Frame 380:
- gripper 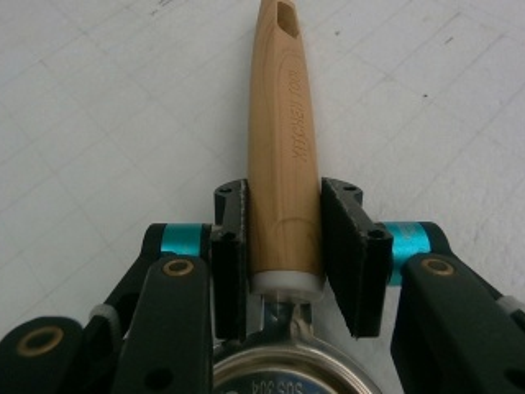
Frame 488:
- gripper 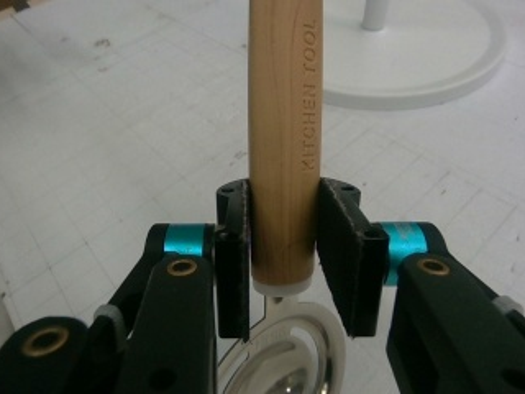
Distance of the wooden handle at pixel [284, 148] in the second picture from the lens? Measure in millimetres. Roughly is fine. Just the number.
95
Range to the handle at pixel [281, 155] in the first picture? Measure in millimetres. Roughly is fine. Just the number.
93
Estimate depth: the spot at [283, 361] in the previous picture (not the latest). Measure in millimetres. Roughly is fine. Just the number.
73
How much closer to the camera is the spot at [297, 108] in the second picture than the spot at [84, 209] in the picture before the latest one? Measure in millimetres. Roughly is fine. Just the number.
28
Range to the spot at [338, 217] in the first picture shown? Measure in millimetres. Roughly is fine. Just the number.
81
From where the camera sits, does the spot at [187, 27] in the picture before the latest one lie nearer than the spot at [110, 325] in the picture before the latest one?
no
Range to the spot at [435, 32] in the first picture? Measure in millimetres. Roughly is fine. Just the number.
150
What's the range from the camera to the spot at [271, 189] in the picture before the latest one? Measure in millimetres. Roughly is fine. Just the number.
89
